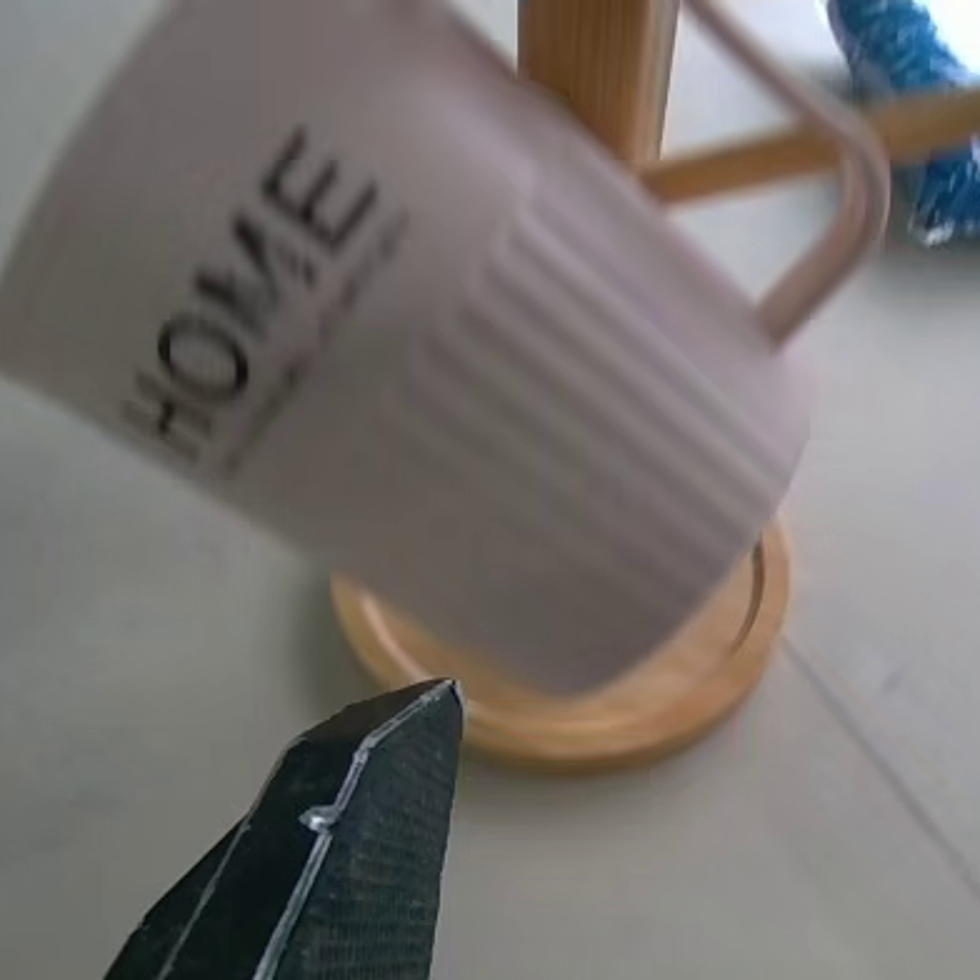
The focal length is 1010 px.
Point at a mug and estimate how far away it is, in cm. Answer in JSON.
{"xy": [413, 376], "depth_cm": 13.0}
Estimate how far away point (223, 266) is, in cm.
12.2
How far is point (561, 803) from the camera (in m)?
0.236
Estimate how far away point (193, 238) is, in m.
0.120
